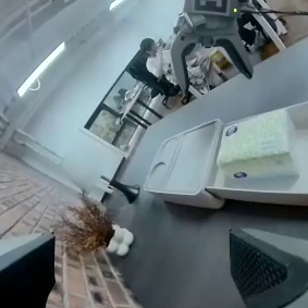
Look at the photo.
Q1. I need to know: is the spot at pixel (222,165) over 0.1 m from the camera? Write 1 for yes and 0 for no.
A1. 1

Q2. For this image, determine the depth of the spot at pixel (74,96).
A2. About 3.61 m.

Q3. From this vantage point, how far off is the spot at pixel (96,73)?
A3. About 3.80 m.

Q4. Which is closer: the spot at pixel (269,225), the spot at pixel (78,17)?
A4. The spot at pixel (269,225).

Q5. Say the depth of the spot at pixel (28,177).
A5. About 1.56 m.

Q6. The spot at pixel (178,116) — depth?
A6. About 0.85 m.

